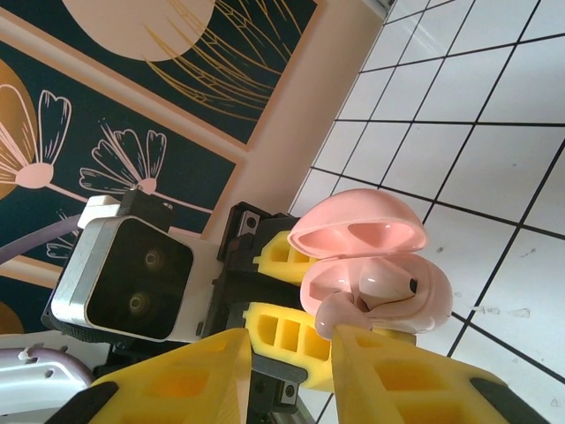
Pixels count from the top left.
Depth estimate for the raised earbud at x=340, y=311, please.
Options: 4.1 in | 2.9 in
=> 4.1 in
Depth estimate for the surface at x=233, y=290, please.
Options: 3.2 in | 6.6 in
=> 6.6 in
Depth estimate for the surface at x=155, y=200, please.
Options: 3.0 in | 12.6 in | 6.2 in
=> 6.2 in
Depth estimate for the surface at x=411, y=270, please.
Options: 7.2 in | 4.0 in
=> 4.0 in
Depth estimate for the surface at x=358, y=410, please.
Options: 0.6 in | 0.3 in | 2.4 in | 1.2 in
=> 2.4 in
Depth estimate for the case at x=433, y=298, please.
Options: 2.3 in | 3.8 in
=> 3.8 in
